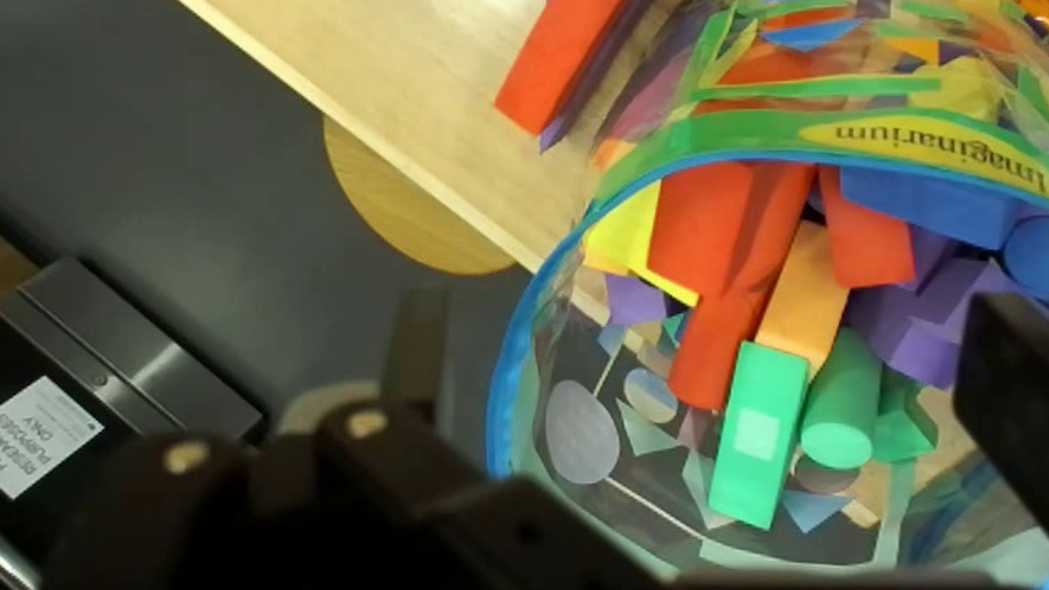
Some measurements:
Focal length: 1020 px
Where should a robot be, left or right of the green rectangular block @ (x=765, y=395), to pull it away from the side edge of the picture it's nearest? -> left
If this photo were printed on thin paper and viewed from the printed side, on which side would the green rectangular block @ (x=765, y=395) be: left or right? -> right
